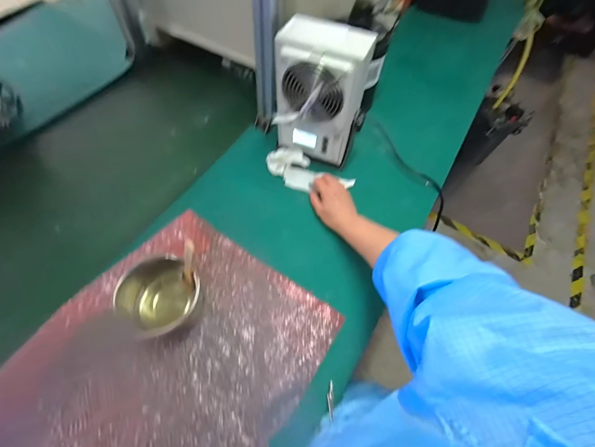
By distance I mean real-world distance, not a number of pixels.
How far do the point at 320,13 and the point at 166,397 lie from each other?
1.05 metres

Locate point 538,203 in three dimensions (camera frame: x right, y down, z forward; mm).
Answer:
(1424, -115, 1702)

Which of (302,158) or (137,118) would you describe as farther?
(137,118)

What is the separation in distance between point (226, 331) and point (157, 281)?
0.455 ft

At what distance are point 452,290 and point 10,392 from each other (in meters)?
0.60

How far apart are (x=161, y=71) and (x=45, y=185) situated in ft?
1.52

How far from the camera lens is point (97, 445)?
382 mm

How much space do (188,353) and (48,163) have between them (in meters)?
0.66

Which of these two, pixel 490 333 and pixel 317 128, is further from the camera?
pixel 317 128

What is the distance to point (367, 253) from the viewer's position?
47.6cm

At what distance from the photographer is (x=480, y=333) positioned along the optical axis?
8.78 inches

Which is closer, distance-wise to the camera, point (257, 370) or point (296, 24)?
point (257, 370)

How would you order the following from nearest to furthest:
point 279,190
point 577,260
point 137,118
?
point 279,190 → point 137,118 → point 577,260

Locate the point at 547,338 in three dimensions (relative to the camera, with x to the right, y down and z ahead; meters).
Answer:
(0.173, 0.080, 0.200)

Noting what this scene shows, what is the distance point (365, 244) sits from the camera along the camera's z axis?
1.565 ft

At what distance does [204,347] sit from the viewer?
1.471ft

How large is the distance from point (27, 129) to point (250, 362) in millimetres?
780

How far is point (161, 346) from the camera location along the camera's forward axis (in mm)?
445

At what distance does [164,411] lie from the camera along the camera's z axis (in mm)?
404

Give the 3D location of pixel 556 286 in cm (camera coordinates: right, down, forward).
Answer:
(130.4, 31.8, 145.5)

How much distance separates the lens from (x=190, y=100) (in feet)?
3.15

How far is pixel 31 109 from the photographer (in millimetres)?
708

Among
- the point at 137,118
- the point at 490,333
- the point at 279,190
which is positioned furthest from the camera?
the point at 137,118
